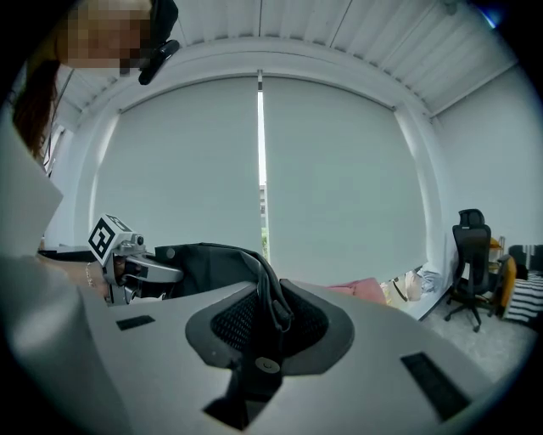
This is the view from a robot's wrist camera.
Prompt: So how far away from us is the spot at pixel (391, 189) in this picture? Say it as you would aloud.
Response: Eighty-seven centimetres

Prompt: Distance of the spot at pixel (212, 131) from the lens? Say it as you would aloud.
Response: Seventy-five centimetres

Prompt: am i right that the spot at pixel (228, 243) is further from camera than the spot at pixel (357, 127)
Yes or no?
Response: No

